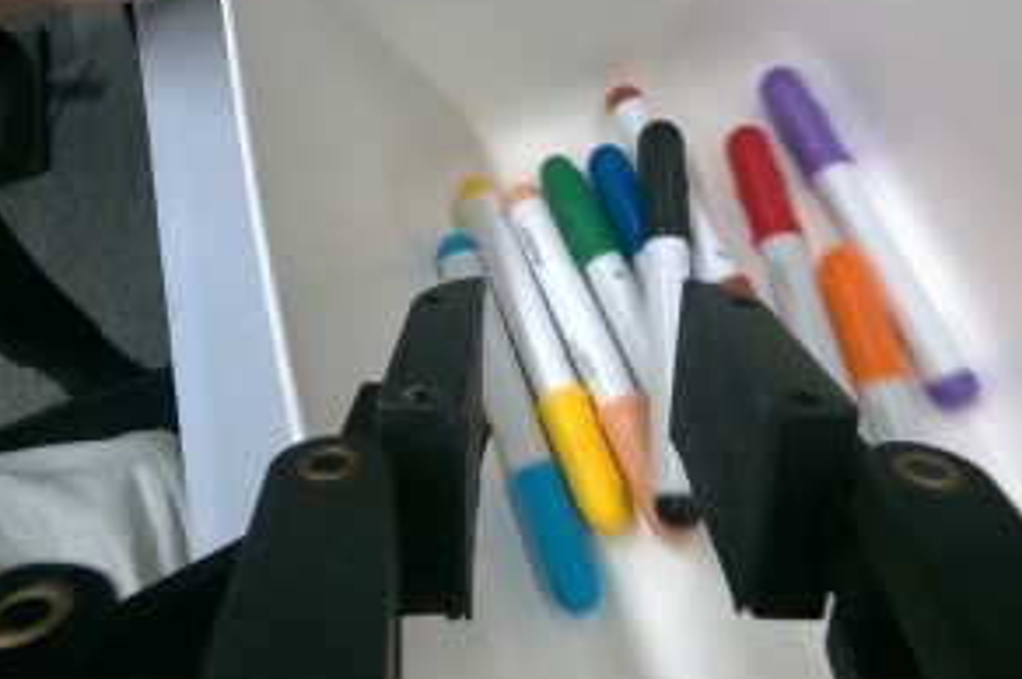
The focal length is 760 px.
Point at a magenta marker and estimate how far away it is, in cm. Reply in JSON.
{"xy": [953, 386], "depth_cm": 23.2}
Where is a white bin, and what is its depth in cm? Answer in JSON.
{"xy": [1006, 5], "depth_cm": 19.5}
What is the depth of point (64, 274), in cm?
113.4
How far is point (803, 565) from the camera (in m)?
0.077
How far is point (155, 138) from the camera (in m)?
0.338
